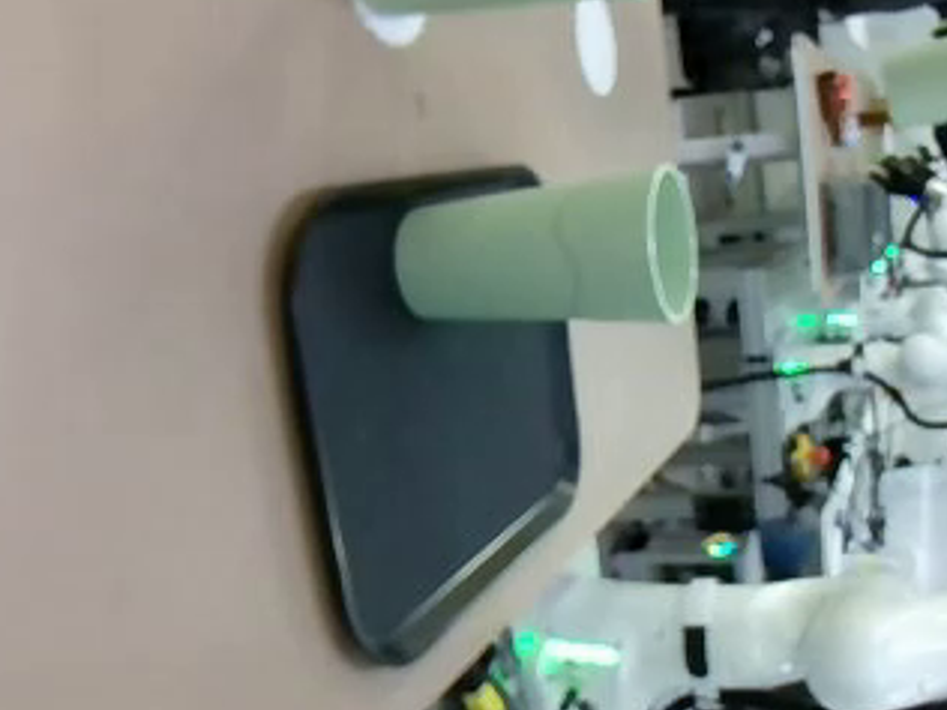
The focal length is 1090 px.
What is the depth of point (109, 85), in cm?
40.7
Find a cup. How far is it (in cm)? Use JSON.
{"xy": [606, 247], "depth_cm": 56.8}
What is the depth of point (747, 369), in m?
2.442
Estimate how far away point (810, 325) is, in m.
2.818
